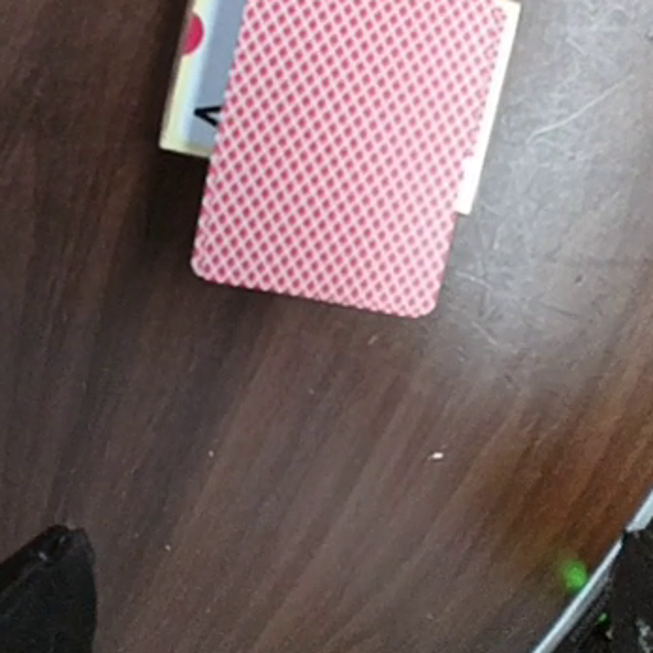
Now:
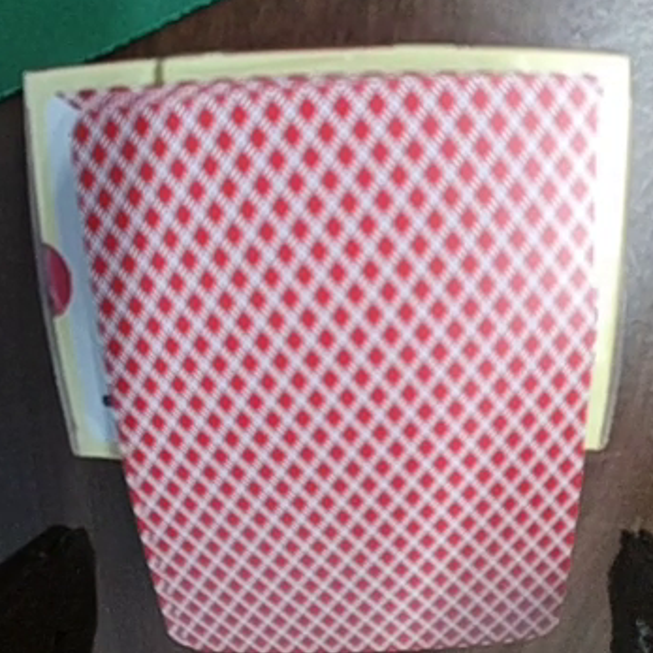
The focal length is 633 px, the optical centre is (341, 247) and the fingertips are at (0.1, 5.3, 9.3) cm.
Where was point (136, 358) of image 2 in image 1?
[232, 83]
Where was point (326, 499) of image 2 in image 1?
[311, 198]
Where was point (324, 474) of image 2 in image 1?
[314, 182]
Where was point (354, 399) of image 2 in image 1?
[341, 143]
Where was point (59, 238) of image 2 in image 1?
[205, 10]
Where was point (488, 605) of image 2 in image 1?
[385, 283]
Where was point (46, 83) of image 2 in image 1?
out of view
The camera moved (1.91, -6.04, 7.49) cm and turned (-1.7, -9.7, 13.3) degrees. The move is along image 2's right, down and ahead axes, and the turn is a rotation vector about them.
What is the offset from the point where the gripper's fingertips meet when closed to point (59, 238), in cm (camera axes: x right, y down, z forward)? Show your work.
Same point in image 1: (205, 10)
Lens distortion: too large to triangulate
Depth by eye ≈ 9.1 cm
Right of the camera ≈ -4.3 cm
Down from the camera ≈ -0.1 cm
Offset = (right, down, depth) - fingertips = (-4.3, -0.1, 9.1) - (0.1, 5.3, 9.3) = (-4.4, -5.4, -0.2) cm
If I closed now, would that point be between the fingertips? no
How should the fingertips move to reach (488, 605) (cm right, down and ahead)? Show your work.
Same point in image 1: (385, 283)
Lens distortion: too large to triangulate
Depth by eye ≈ 8.7 cm
Right of the camera ≈ 2.3 cm
Down from the camera ≈ 5.6 cm
Offset = (right, down, depth) - fingertips = (2.3, 5.6, 8.7) - (0.1, 5.3, 9.3) = (2.2, 0.3, -0.6) cm
If I closed now, would that point be between the fingertips? maybe
